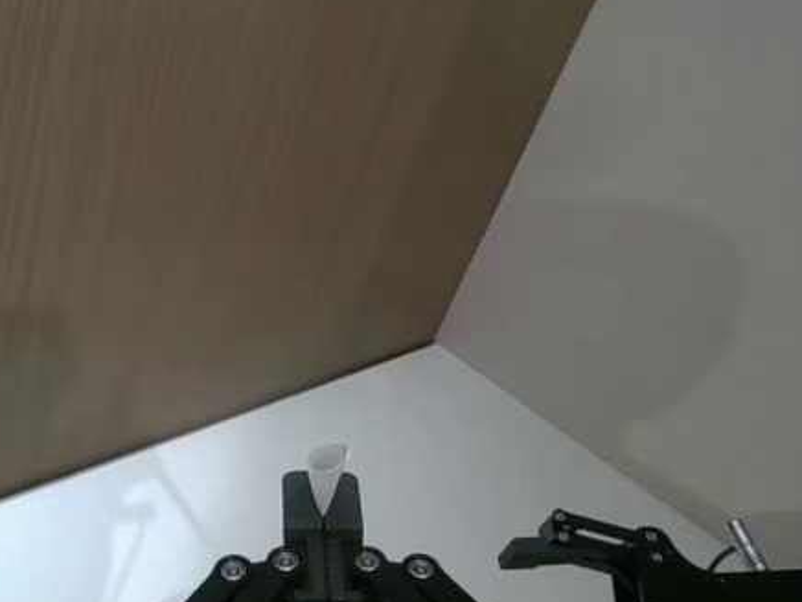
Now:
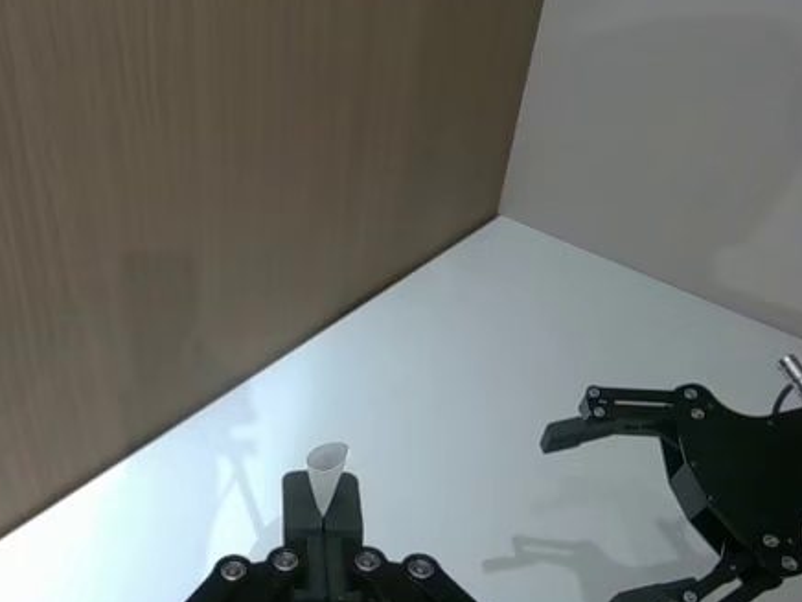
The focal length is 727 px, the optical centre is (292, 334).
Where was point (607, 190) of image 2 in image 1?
[540, 346]
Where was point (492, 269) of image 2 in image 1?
[419, 392]
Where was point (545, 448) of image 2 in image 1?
[504, 563]
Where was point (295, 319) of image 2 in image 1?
[229, 387]
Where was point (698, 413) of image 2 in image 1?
[657, 557]
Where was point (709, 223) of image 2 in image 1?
[625, 398]
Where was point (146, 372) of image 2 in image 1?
[73, 397]
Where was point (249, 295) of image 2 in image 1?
[197, 348]
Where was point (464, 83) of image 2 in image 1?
[441, 209]
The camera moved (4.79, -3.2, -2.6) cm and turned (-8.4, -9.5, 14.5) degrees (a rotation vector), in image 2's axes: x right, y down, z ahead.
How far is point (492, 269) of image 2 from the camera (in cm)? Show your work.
Same point in image 1: (419, 392)
Lens distortion: small
With the camera's turn undone = (419, 392) rotated by (8.4, 9.5, -14.5) degrees = (545, 235)
Disparity in x = 545 - 492 = 53 px
Pixels from centre = 545 - 292 = 253 px
Depth = (focal length · move right - pixels from centre · move ahead) / disparity = (727 · 4.79 - 253 · (-2.6)) / 53 = (3482.33 - (-657.8)) / 53 = 4140.13 / 53 = 78.1 cm
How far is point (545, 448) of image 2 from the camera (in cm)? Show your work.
Same point in image 1: (504, 563)
Lens distortion: small
With the camera's turn undone = (504, 563) rotated by (8.4, 9.5, -14.5) degrees = (674, 385)
Disparity in x = 674 - 545 = 129 px
Pixels from centre = 674 - 292 = 382 px
Depth = (focal length · move right - pixels from centre · move ahead) / disparity = (727 · 4.79 - 382 · (-2.6)) / 129 = (3482.33 - (-993.2)) / 129 = 4475.53 / 129 = 34.7 cm
